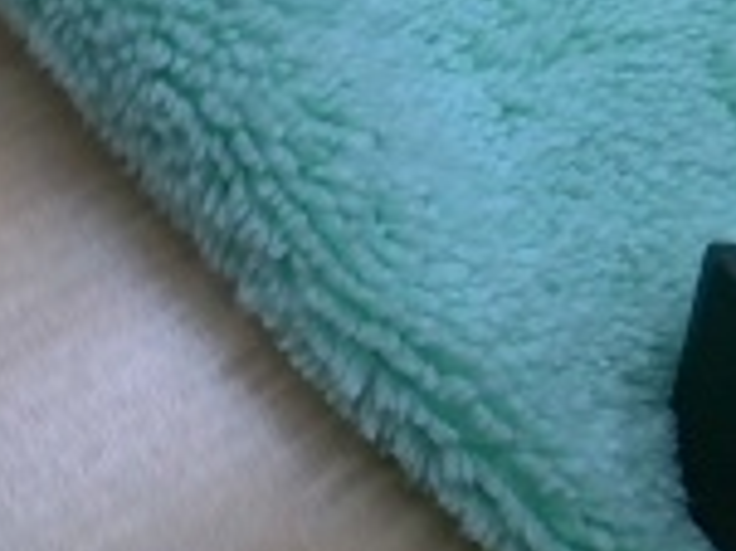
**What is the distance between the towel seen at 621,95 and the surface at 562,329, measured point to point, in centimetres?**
2.7 centimetres.

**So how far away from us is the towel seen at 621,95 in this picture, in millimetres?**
112 millimetres.

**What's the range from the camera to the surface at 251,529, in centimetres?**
9.7 centimetres.

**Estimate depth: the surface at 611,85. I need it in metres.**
0.113 metres.

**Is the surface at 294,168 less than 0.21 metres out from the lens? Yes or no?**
Yes.

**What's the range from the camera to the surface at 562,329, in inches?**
3.9 inches.

